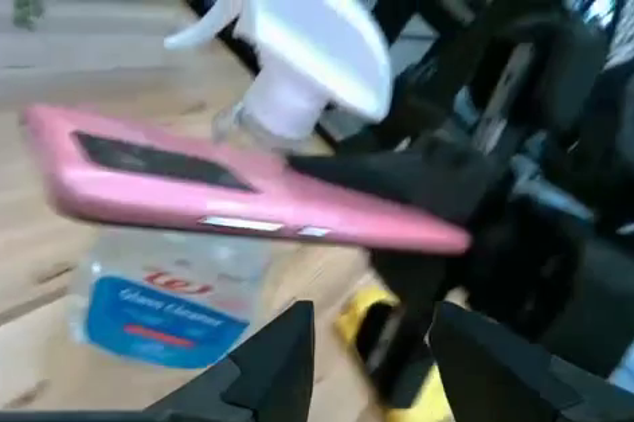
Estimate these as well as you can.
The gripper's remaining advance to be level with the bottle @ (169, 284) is 13.3 centimetres.
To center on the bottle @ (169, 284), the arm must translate left.
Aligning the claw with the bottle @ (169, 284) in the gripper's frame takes 10.9 centimetres left and 5.1 centimetres down.
